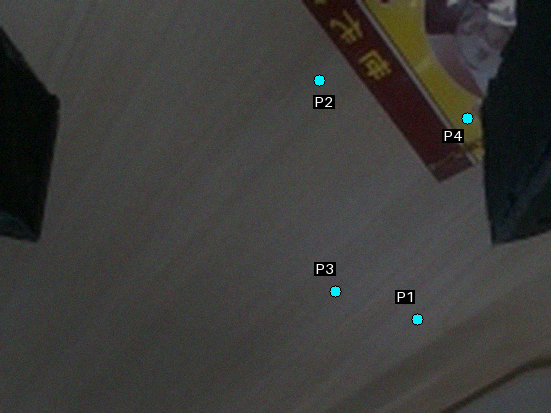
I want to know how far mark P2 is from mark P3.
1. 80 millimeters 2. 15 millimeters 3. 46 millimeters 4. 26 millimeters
1
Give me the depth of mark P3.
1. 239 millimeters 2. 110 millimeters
1
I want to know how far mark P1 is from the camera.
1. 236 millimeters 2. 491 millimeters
1
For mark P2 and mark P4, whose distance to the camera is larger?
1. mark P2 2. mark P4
1
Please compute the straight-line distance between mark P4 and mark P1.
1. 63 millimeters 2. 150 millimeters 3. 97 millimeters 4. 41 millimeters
3
